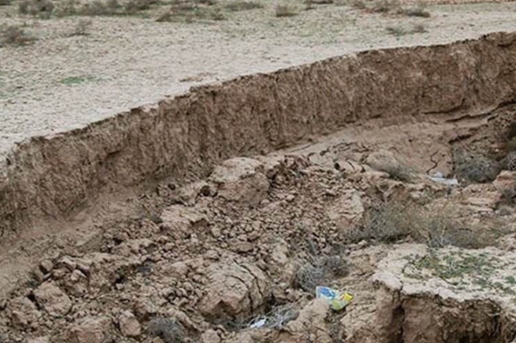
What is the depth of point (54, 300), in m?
6.438
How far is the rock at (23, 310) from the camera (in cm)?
627.3
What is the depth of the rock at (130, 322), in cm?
627.7
